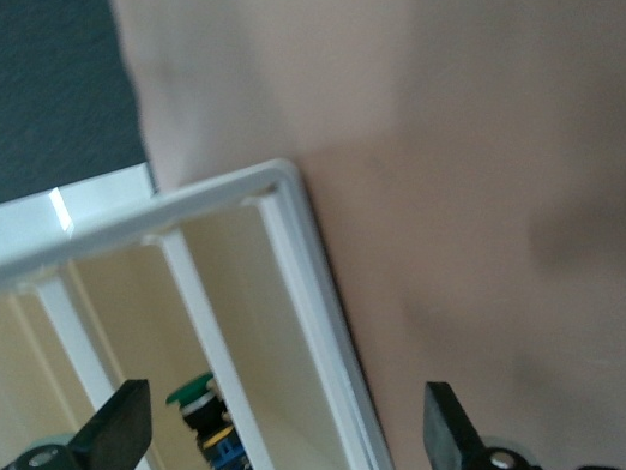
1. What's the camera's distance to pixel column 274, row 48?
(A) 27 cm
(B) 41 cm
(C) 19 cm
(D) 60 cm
(A) 27 cm
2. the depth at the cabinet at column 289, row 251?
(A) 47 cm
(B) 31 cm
(B) 31 cm
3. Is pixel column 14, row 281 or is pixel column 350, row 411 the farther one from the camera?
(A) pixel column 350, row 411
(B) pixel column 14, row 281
(A) pixel column 350, row 411
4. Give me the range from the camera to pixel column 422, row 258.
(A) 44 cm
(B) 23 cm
(B) 23 cm
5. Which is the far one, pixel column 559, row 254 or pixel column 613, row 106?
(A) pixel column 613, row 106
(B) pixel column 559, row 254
(B) pixel column 559, row 254
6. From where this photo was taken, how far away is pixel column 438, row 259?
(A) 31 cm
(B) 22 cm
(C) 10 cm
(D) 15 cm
(B) 22 cm
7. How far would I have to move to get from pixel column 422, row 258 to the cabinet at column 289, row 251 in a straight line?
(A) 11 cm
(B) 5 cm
(A) 11 cm
